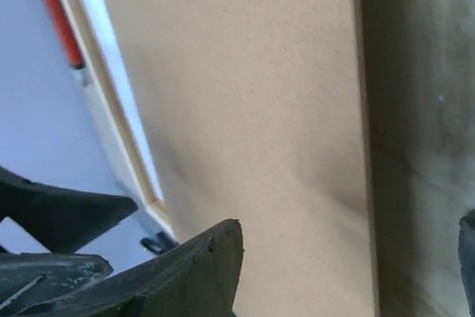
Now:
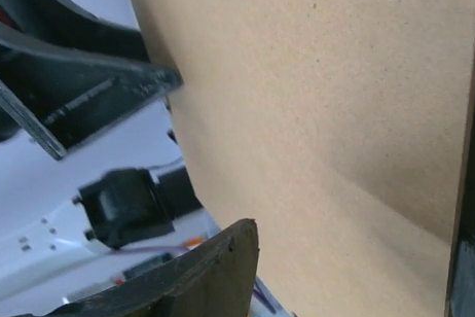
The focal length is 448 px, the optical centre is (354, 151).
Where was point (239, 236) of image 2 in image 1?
on the gripper
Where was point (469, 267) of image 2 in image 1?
on the gripper
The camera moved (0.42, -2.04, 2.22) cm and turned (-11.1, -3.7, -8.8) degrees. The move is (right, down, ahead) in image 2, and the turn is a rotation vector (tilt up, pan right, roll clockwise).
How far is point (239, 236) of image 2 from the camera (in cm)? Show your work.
Match in image 1: it moves with the camera, so can't triangulate
Depth by eye ≈ 12.2 cm
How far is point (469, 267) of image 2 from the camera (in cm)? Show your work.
Match in image 1: it moves with the camera, so can't triangulate
Depth by eye ≈ 11.4 cm
